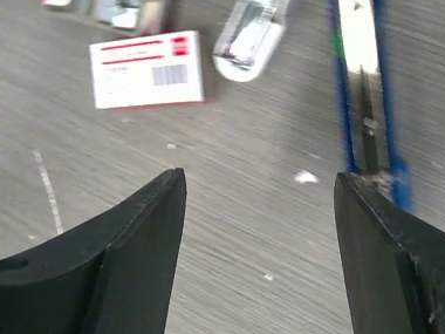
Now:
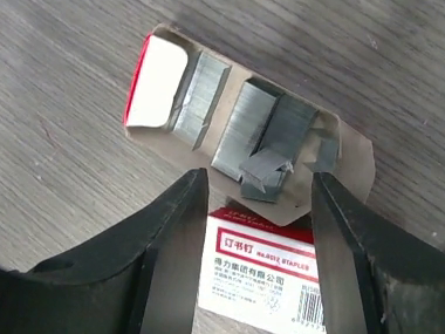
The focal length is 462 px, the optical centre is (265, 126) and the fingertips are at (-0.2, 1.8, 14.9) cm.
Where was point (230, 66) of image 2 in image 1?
out of view
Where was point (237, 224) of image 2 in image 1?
[110, 42]
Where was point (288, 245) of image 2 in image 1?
[141, 42]
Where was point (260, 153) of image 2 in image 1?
[122, 2]
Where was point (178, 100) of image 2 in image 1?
out of view
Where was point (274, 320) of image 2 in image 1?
[140, 96]
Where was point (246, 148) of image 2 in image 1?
[114, 0]
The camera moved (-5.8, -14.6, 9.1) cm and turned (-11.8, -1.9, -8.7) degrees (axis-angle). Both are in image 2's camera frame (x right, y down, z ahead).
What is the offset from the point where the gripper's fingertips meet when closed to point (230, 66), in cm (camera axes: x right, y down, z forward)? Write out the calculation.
Same point in image 1: out of view, so can't triangulate
Estimated depth ≈ 15.7 cm
Right of the camera = (x − centre x) × depth ÷ focal length = (230 − 265) × 15.7 ÷ 462 = -1.2 cm
Down from the camera = (y − centre y) × depth ÷ focal length = (66 − 126) × 15.7 ÷ 462 = -2.0 cm
Offset = (right, down, depth) − fingertips = (-1.2, -2.0, 15.7) − (-0.2, 1.8, 14.9) = (-1.0, -3.8, 0.8) cm
Between the fingers? no
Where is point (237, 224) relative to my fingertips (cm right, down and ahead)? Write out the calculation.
Same point in image 1: (110, 42)
Lens distortion: small
Corrected for the turn = (110, 42) rotated by (11.8, 1.9, 8.7) degrees = (140, -83)
Shift in y = -83 − 224 = -307 px
Pixels from centre = -83 − 126 = -209 px
Depth = (focal length × move down − pixels from centre × move ahead) ÷ shift = (462 × (-14.6) − (-209) × 9.1) ÷ (-307) = (-6745.2 − (-1901.9)) ÷ (-307) = -4843.3 ÷ (-307) = 15.8 cm
Right of the camera = (x − centre x) × depth ÷ focal length = (237 − 265) × 15.8 ÷ 462 = -1.0 cm
Down from the camera = (y − centre y) × depth ÷ focal length = (224 − 126) × 15.8 ÷ 462 = 3.4 cm
Offset = (right, down, depth) − fingertips = (-1.0, 3.4, 15.8) − (-0.2, 1.8, 14.9) = (-0.8, 1.6, 0.9) cm
Between the fingers? maybe
